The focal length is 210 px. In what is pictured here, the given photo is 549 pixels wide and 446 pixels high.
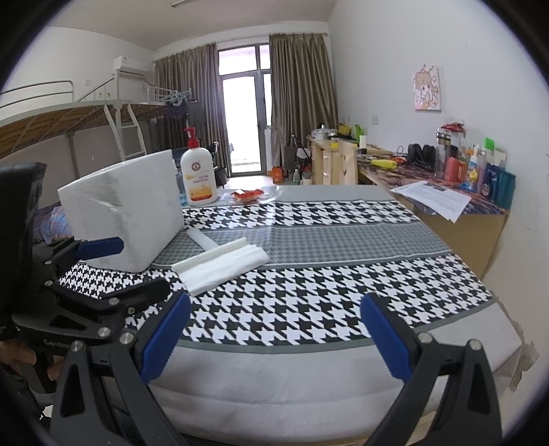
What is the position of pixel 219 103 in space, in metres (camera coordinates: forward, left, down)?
(3.127, 0.983, -2.321)

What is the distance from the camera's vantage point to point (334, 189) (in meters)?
0.557

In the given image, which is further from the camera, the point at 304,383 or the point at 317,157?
the point at 317,157

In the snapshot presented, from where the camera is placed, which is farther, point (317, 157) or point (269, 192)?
point (317, 157)

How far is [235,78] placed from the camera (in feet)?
9.966

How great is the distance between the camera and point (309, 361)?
0.157 meters

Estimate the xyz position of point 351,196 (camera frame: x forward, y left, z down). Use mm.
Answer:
(503, -194, -94)

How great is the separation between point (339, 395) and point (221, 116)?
156.28 inches

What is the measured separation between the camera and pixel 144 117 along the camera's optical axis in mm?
2581

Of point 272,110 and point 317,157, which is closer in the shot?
point 317,157

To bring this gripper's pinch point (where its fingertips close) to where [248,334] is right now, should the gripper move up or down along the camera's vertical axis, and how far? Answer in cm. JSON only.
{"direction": "down", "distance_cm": 6.1}

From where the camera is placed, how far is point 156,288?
0.130 metres

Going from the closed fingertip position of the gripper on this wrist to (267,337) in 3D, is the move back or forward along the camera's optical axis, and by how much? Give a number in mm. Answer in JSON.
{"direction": "forward", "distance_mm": 55}

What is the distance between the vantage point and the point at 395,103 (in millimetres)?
1256

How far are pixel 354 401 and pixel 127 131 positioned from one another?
12.855 ft

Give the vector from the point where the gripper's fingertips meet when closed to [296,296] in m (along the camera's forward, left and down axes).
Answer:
(0.101, -0.024, 0.034)

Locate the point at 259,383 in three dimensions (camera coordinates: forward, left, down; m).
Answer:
(0.142, 0.013, 0.123)

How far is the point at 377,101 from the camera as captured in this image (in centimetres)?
157.1

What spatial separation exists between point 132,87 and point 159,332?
13.704 ft

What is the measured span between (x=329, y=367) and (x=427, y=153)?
117.6cm

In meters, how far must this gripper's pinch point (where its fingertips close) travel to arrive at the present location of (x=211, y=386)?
0.107

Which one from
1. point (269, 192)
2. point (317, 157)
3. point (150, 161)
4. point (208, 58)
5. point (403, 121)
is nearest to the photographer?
point (150, 161)

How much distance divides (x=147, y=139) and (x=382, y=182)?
4002mm

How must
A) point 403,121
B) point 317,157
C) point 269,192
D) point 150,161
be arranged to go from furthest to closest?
point 317,157
point 403,121
point 269,192
point 150,161

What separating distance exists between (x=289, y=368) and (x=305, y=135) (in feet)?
12.071

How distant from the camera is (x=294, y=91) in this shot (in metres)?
2.964

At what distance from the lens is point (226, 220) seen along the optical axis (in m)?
0.423
